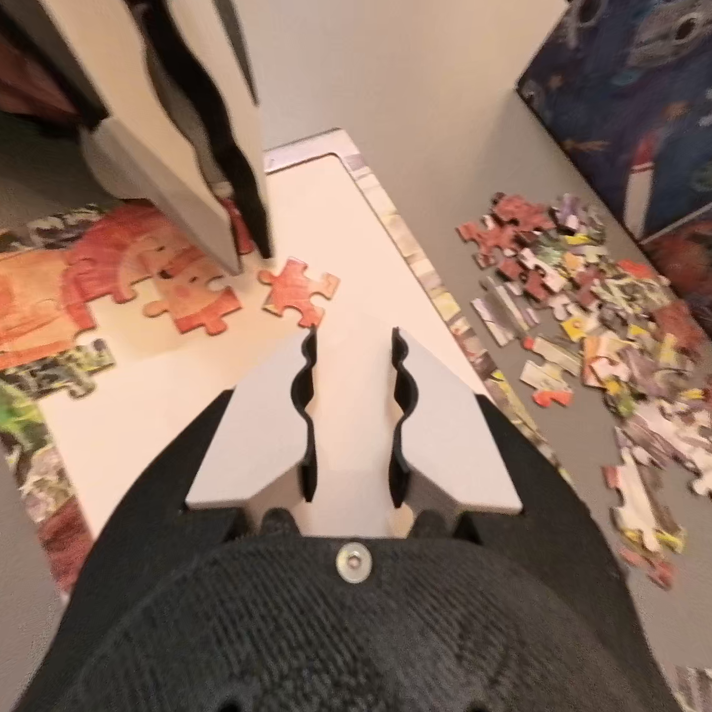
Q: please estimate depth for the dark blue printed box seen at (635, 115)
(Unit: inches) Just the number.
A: 7.2
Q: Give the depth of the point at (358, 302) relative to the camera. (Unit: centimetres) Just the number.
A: 16.5
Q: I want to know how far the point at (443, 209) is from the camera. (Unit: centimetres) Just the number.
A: 18.9
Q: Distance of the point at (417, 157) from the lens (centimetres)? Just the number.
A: 19.5
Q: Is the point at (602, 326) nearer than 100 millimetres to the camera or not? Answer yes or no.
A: no
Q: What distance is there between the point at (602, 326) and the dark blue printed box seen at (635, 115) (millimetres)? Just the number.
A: 129
